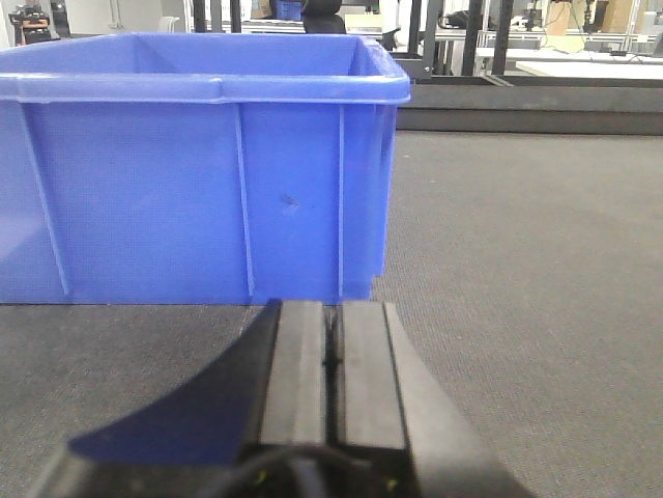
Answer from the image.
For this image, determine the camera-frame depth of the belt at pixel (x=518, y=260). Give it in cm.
47.3cm.
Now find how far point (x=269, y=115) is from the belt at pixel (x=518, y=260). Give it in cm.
27.8cm.
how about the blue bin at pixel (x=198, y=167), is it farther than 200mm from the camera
Yes.
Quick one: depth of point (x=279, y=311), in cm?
10.4cm.
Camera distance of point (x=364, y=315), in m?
0.104m.
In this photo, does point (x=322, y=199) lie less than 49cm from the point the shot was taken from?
Yes.
